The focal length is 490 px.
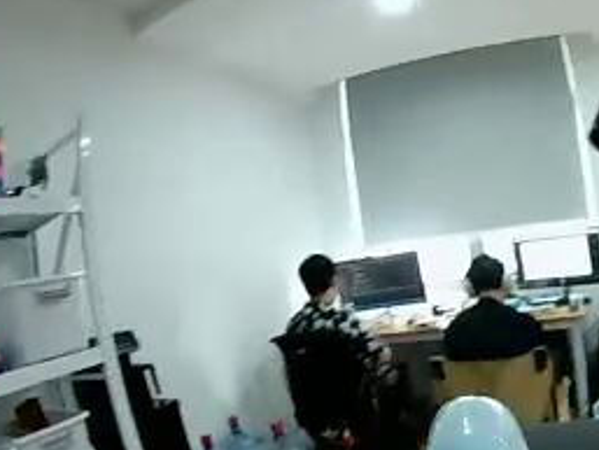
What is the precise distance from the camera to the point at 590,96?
262.9cm

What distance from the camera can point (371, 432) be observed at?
216.0 cm

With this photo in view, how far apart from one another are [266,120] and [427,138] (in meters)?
1.068

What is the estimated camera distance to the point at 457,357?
180.6cm

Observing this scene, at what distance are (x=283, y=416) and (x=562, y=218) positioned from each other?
6.797ft

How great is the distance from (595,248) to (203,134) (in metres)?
2.326

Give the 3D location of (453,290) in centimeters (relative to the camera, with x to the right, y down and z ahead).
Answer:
(97.3, 41.0, 298.5)

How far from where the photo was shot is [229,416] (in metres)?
2.447

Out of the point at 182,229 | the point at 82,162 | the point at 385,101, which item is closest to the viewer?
the point at 82,162

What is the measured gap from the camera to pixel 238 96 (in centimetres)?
304.5

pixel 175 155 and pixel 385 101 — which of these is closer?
pixel 175 155

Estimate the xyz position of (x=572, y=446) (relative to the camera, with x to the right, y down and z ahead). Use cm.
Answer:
(40.7, 33.8, 61.0)

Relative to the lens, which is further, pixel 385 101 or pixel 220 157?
pixel 385 101

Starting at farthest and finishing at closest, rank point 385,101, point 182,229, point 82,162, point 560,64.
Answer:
1. point 385,101
2. point 560,64
3. point 182,229
4. point 82,162

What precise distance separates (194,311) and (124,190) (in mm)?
705

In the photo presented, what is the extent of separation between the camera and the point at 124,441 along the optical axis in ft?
4.773

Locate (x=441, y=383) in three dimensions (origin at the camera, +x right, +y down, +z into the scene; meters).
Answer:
(0.543, 0.617, 1.781)

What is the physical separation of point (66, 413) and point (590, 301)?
2.676m

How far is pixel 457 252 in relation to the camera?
299.1 cm

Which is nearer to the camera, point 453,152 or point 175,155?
point 175,155

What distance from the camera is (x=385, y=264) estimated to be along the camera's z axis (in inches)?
118.25

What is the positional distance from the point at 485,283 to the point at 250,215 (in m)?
1.499

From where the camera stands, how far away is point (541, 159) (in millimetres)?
2755
